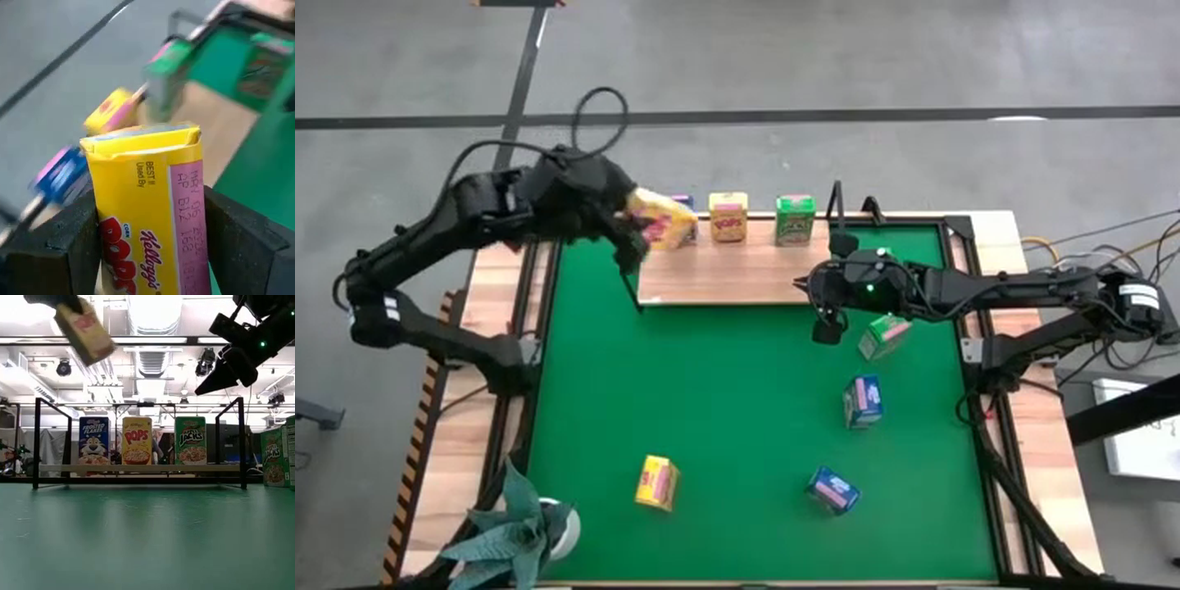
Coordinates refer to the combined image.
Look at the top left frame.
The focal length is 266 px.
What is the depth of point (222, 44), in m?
0.646
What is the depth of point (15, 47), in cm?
191.9
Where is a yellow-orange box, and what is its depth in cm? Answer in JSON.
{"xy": [146, 205], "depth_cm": 7.9}
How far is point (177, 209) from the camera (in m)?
0.078
